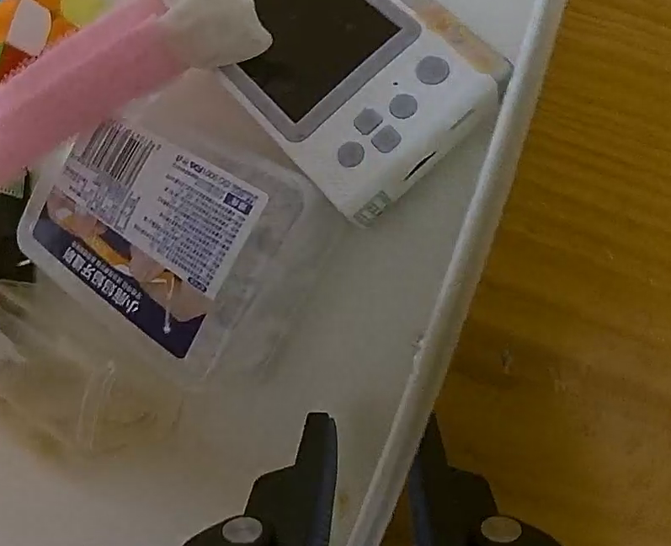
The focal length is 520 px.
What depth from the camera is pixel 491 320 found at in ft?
0.450

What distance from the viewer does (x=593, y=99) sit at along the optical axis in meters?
0.135

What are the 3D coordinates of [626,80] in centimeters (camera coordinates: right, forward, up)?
(8.7, 13.2, 6.0)

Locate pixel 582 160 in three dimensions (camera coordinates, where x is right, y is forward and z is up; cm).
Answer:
(7.0, 13.4, 3.3)

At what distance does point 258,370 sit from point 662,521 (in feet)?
0.416

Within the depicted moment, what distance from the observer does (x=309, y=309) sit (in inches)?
5.54

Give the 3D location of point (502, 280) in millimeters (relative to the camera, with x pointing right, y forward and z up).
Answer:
(45, 137, -2)

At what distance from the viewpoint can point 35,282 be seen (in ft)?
0.529

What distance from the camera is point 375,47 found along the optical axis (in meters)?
0.123

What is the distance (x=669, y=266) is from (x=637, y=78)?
0.058m

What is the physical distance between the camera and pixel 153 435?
0.482ft

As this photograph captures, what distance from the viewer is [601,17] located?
0.136m

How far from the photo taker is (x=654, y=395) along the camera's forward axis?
12.2 cm

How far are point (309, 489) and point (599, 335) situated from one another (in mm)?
90

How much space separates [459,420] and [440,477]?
49mm

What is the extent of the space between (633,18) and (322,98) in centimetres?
10.6

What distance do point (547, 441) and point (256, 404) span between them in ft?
0.268

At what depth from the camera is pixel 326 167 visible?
125 millimetres
